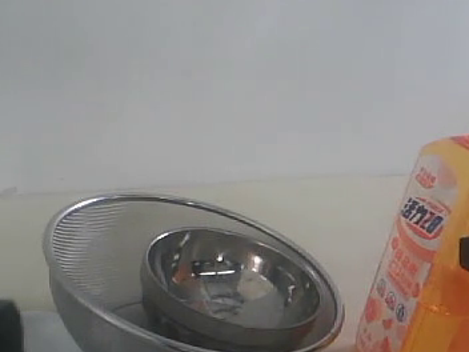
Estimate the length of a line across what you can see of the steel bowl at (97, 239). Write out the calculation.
Real span ≈ 18.0 cm
Opposite edges: (45, 255), (321, 347)
Span in pixels = √((321 - 45)² + (347 - 255)²) = 291 px
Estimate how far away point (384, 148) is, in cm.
106.6
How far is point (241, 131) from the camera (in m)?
0.846
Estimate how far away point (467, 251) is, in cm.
42.7
